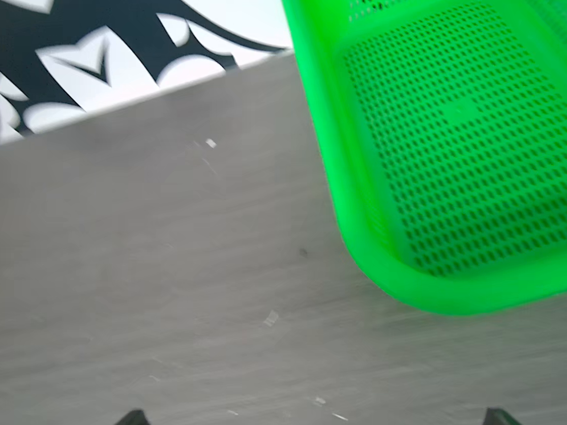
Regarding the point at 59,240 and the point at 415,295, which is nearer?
the point at 415,295

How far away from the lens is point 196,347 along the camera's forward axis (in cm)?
29.4

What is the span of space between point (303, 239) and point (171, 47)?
0.33m

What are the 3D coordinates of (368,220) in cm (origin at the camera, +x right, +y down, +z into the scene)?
(5.2, 0.5, 20.3)

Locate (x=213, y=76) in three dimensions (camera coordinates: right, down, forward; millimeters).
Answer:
(-87, -164, 465)

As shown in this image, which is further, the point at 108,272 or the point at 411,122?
the point at 108,272

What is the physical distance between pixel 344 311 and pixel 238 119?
0.25 meters

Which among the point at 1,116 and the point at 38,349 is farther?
the point at 1,116

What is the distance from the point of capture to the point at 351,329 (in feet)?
0.85

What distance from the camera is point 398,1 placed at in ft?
1.30

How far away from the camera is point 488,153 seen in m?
0.28

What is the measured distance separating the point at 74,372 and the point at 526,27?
1.757 feet

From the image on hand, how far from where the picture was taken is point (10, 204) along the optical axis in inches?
18.42

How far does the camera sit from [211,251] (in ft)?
1.10

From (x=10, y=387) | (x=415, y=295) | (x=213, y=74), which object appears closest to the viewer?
(x=415, y=295)

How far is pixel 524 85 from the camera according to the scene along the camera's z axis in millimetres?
306

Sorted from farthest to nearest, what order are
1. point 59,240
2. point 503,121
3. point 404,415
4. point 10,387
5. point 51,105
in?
point 51,105, point 59,240, point 10,387, point 503,121, point 404,415

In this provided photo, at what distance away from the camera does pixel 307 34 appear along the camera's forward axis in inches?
11.32

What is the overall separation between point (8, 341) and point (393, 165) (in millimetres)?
409

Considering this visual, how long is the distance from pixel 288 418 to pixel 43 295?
0.945 ft

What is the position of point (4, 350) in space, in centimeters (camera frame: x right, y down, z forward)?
(-27.0, 12.7, 36.1)

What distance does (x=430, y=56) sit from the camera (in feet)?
1.18

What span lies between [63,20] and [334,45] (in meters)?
0.33
